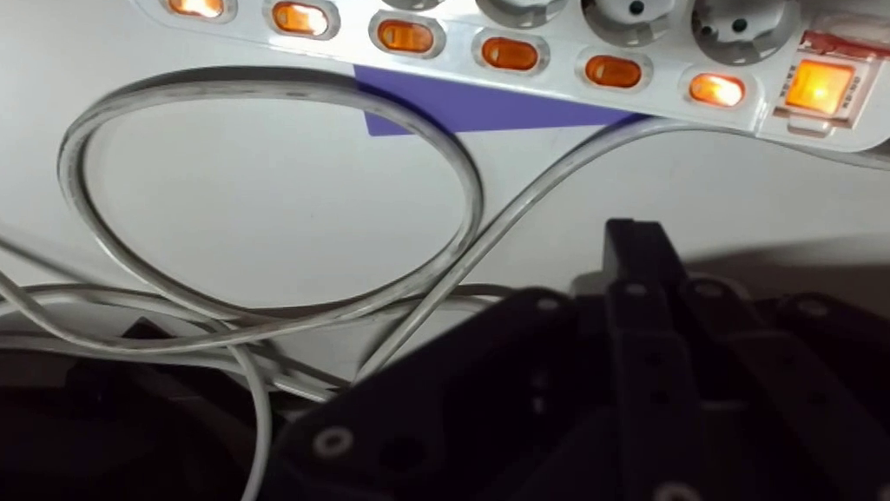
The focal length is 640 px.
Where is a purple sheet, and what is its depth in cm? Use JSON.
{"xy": [520, 106], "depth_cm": 30.2}
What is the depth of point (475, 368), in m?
0.101
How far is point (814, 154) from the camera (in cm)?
29.8
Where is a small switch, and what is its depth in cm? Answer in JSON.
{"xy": [715, 90], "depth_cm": 25.5}
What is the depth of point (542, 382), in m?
0.121
